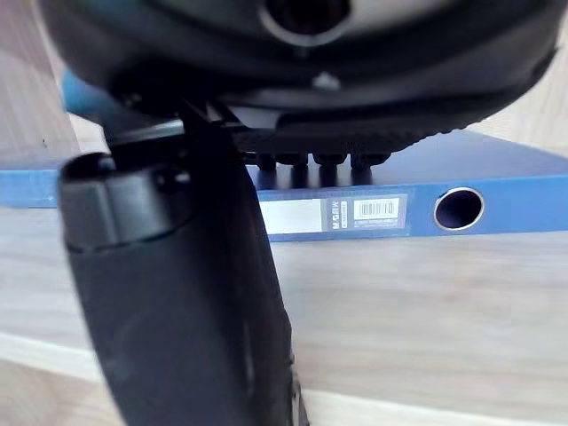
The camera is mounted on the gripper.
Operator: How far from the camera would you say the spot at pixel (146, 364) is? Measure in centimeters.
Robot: 5.4 cm
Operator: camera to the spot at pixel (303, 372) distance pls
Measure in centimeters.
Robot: 8.4 cm
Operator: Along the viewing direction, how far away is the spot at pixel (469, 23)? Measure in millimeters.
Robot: 42 mm
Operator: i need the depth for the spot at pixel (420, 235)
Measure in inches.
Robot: 6.4 in
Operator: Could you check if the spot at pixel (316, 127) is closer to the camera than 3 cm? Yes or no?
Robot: No
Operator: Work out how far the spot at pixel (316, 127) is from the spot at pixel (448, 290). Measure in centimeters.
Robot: 9.8 cm
